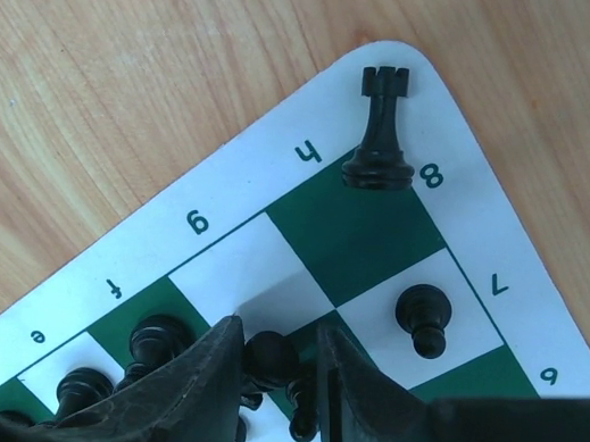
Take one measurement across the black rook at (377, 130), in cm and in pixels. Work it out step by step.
Actual size ≈ 2.8 cm
Opposite edges: (377, 67), (377, 190)
Size in the image = 190 - 67 = 123 px
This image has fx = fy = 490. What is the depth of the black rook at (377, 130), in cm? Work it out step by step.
Depth = focal length * actual size / size in the image = 490 * 2.8 / 123 = 11.2 cm
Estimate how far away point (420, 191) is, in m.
0.130
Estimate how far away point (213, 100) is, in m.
0.128
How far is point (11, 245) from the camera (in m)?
0.152
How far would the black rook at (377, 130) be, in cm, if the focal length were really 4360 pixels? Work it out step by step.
Depth = focal length * actual size / size in the image = 4360 * 2.8 / 123 = 99.3 cm
